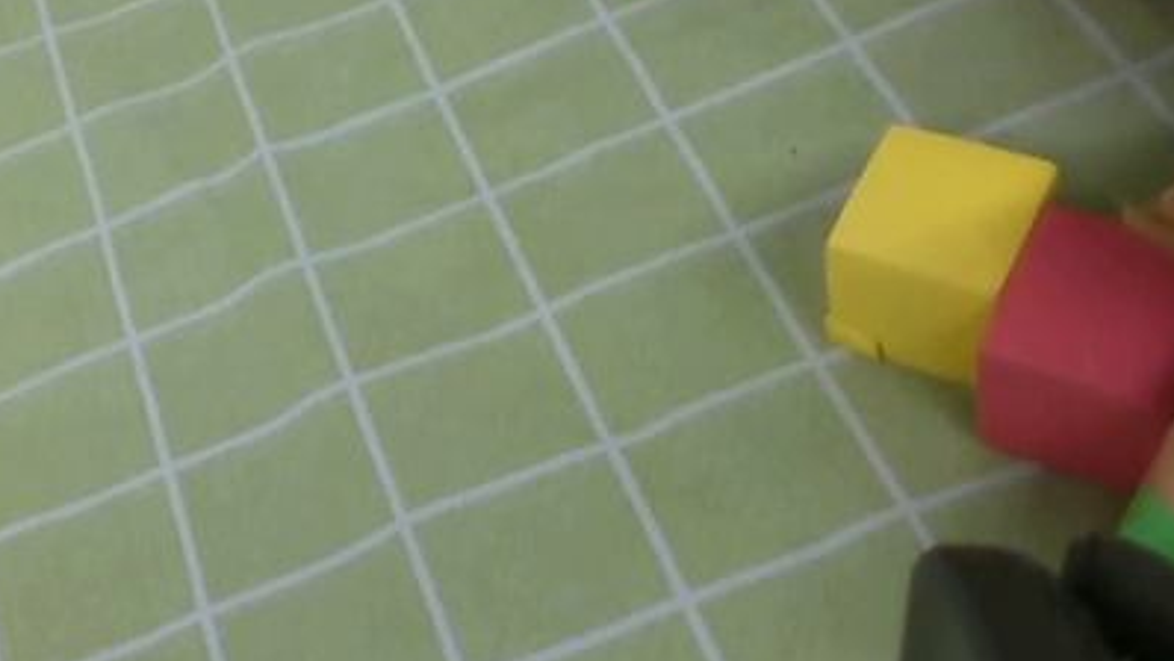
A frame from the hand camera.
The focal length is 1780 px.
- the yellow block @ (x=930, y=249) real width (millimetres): 36
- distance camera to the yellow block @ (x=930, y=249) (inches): 14.2
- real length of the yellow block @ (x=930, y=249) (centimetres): 5.0
